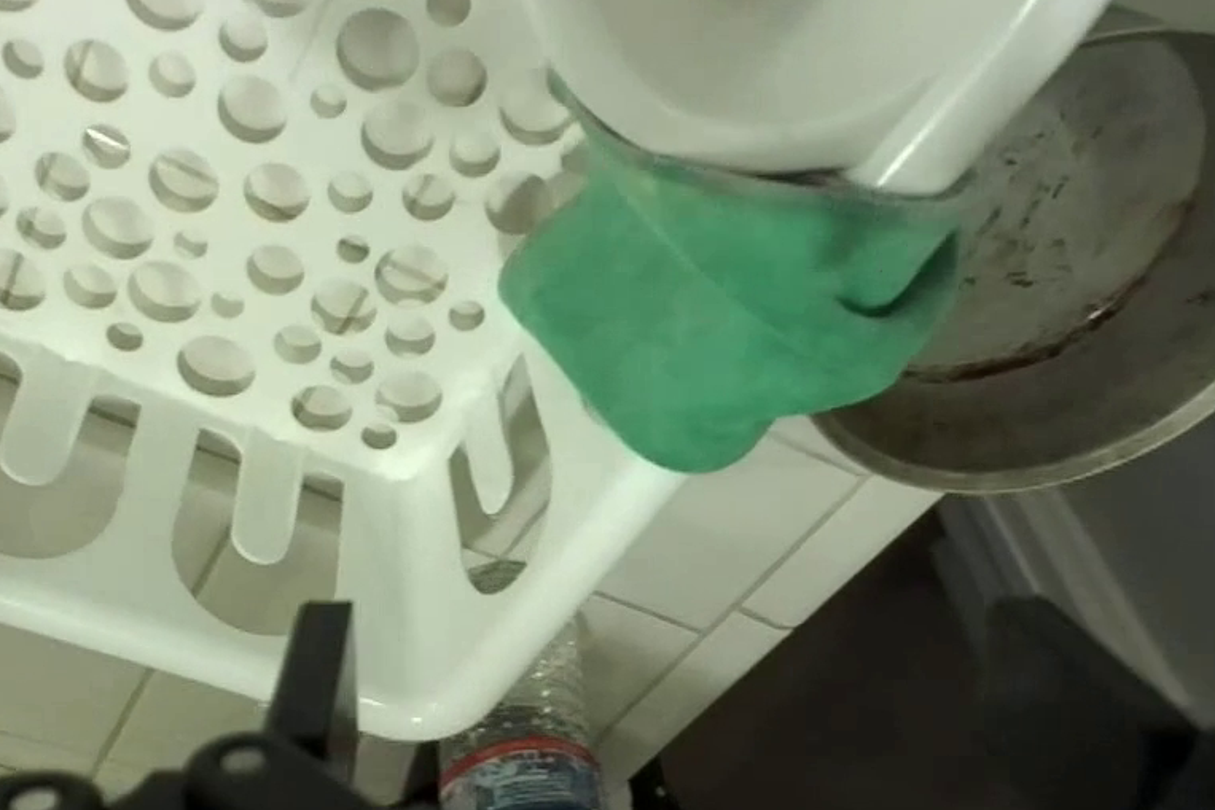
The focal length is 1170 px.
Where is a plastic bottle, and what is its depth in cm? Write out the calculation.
Location: (527, 793)
Edges: (441, 787), (595, 762)
Size in the image = sqrt((595 - 441)^2 + (787 - 762)^2) = 156 px
Actual size ≈ 5.8 cm
Depth = focal length * actual size / size in the image = 1170 * 5.8 / 156 = 43.5 cm
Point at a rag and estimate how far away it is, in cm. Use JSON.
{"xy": [704, 314], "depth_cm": 28.1}
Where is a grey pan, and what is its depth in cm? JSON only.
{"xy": [1101, 264], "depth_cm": 40.2}
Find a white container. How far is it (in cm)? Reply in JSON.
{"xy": [798, 43], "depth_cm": 27.8}
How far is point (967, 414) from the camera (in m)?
0.42
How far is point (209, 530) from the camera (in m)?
0.41
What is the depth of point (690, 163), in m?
0.26
